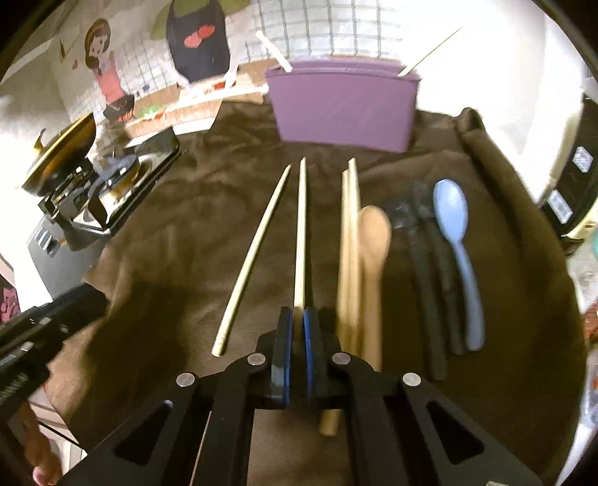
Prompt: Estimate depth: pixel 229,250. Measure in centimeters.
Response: 18.9cm.

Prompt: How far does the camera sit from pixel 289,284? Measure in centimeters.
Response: 16.2cm.

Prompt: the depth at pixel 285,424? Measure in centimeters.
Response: 10.5cm.

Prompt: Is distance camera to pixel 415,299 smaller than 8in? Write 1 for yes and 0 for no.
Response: 1

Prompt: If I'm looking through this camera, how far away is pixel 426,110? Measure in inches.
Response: 11.9in.

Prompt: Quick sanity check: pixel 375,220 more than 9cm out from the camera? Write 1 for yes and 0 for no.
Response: 1

